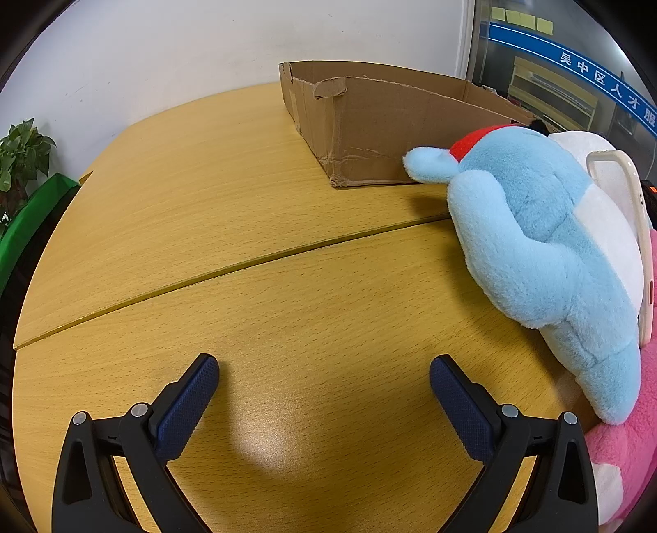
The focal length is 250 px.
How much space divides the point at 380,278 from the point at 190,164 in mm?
229

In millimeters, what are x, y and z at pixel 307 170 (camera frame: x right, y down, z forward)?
(-15, -95, 202)

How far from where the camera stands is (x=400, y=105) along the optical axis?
127 mm

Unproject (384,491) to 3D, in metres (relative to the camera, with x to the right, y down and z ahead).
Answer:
(0.025, 0.090, 0.078)

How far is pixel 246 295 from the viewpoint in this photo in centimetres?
13.3

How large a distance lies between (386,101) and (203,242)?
0.488 feet

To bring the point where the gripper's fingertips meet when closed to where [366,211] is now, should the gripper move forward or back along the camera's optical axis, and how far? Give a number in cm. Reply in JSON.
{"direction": "forward", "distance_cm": 4.1}

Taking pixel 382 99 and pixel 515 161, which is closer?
pixel 515 161

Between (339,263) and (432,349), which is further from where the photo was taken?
(339,263)

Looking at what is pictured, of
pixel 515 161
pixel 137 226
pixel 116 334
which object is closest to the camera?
pixel 515 161

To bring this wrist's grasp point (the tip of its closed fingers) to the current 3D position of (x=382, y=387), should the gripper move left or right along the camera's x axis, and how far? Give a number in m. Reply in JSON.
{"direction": "right", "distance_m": 0.026}

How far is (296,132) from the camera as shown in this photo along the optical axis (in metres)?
0.25

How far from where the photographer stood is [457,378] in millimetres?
82

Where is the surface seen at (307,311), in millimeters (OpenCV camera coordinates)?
(-9, 15, 128)

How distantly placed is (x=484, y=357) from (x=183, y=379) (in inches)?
5.63

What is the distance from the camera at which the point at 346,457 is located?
0.09 meters

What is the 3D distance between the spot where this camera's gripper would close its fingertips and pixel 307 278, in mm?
39

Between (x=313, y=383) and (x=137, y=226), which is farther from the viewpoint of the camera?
(x=137, y=226)

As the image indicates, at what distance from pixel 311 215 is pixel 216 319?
0.09 metres

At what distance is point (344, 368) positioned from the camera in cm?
11.2

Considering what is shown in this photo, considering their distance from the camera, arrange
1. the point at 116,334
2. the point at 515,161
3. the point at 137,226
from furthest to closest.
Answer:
the point at 137,226, the point at 116,334, the point at 515,161

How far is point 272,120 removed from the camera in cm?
28.6

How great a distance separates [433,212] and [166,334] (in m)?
0.20

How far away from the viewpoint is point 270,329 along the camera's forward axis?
122 millimetres

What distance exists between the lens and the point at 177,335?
0.12 meters

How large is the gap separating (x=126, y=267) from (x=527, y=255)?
23.0 cm

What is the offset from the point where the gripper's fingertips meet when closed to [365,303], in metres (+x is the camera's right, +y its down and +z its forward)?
(0.021, -0.023, 0.001)
